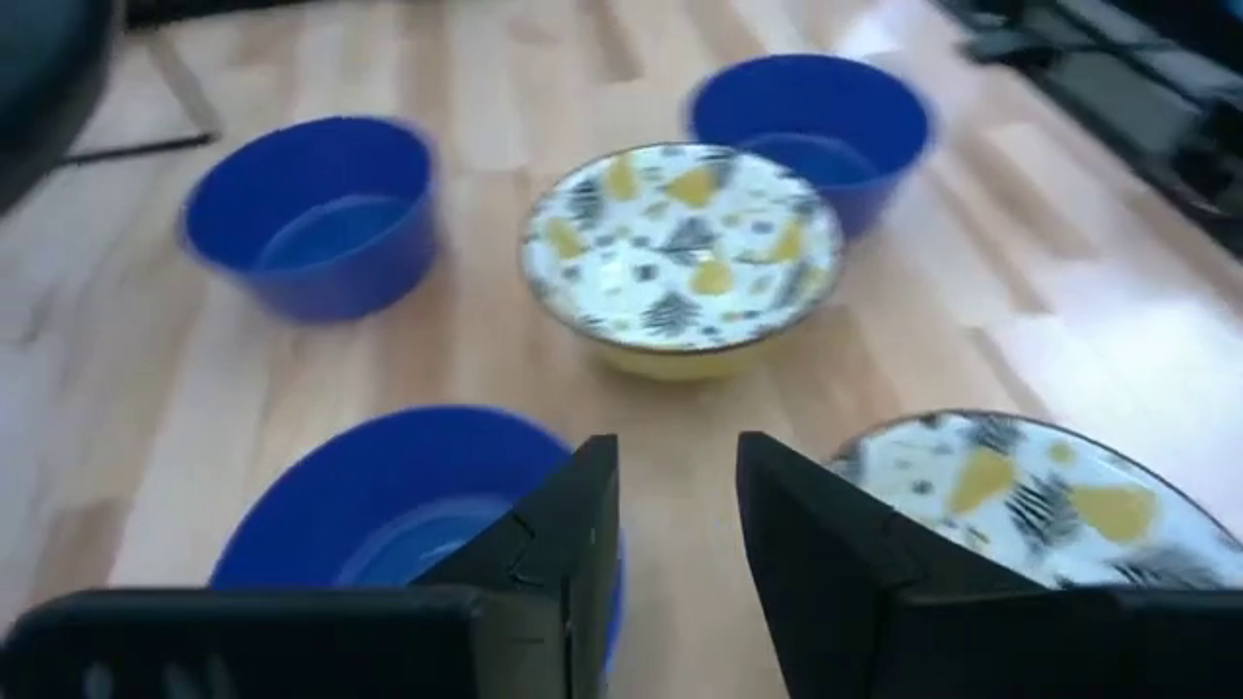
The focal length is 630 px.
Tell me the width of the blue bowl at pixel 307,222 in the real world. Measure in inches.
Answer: ~4.6 in.
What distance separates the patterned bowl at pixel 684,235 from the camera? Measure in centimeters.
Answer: ~30.0 cm.
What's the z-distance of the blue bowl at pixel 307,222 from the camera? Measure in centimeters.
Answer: ~35.1 cm.
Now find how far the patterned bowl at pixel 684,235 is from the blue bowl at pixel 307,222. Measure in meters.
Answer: ~0.213 m.
